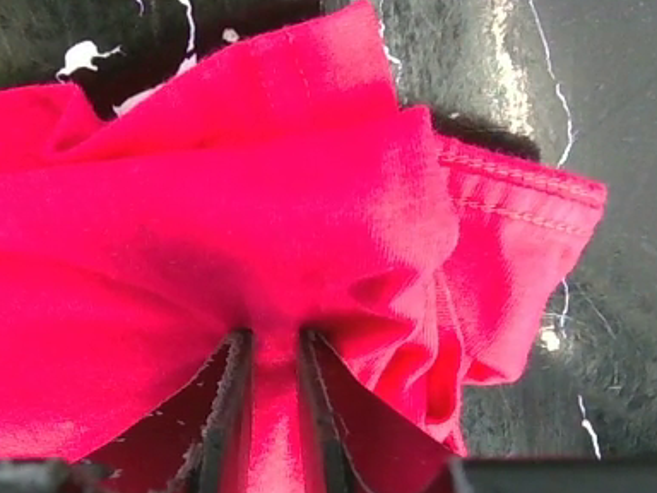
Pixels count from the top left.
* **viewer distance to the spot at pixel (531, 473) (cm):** 3.5
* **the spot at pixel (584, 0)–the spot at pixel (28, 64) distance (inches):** 4.4
